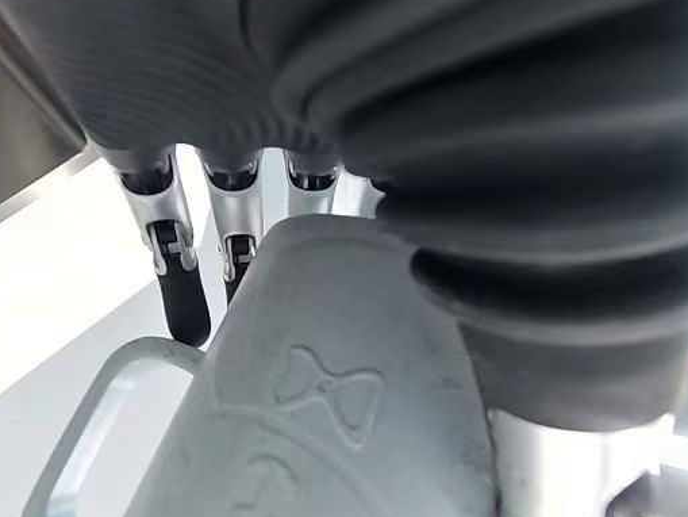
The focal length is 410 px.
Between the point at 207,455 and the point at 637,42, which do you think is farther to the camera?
the point at 207,455

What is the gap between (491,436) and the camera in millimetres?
72

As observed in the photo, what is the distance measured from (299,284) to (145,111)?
4.6 cm

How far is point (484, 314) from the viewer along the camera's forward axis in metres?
0.058

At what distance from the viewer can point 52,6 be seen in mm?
60

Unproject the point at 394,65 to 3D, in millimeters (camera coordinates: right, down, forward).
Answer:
(6, -24, 54)

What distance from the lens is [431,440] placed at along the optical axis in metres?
0.072

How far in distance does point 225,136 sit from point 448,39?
5.4cm

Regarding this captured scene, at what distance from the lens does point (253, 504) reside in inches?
2.76

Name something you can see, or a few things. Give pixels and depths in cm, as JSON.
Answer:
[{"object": "cup", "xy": [326, 487], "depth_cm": 6.9}]

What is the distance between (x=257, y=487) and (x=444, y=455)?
35 millimetres

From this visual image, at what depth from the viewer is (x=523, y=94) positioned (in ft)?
0.154

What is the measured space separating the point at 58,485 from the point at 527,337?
11.8cm

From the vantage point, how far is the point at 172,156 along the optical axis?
0.120 meters

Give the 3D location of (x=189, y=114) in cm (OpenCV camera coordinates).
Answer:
(-3.1, -2.8, 8.2)

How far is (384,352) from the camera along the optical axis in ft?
0.258

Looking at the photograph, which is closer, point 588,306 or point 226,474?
point 588,306
